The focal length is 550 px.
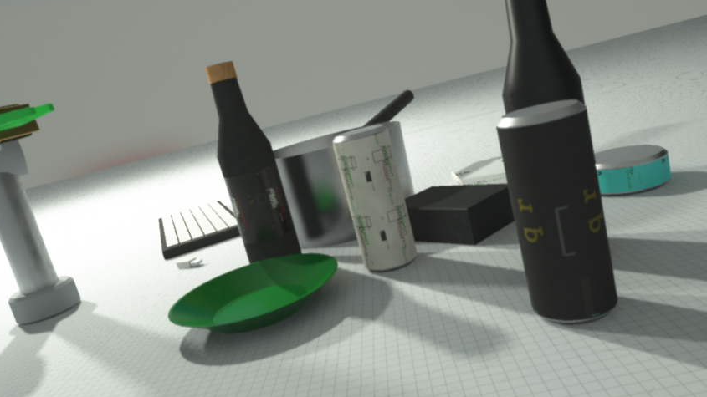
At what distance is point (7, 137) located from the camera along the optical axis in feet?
1.314

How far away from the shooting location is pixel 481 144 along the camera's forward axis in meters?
1.108

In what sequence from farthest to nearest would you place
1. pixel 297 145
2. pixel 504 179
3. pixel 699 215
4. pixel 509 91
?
pixel 297 145 > pixel 504 179 > pixel 699 215 > pixel 509 91

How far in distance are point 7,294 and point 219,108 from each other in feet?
1.752

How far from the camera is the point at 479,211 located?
0.536 meters

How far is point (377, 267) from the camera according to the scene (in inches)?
20.41

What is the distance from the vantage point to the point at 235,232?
83.7 centimetres

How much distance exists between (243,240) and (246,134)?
0.117m

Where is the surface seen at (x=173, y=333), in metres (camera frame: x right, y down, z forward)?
(-0.166, 0.124, 0.506)

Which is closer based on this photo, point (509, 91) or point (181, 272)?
point (509, 91)

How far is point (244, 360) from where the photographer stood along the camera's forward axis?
0.412 metres

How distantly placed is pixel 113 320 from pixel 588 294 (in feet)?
1.571

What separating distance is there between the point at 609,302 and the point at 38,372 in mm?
478

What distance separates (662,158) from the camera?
55.5cm

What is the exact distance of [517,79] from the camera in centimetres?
42.2

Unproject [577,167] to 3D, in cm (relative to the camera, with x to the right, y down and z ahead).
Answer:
(12.9, -1.8, 31.9)

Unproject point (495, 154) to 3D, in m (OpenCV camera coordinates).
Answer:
(0.248, -0.077, 0.964)

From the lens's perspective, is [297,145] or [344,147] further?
[297,145]

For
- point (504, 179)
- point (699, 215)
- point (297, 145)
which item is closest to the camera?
point (699, 215)

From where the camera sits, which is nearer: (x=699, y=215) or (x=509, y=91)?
(x=509, y=91)

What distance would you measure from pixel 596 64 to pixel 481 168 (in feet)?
6.188

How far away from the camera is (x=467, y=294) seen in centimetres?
42.7

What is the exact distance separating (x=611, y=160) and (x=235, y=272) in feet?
1.342
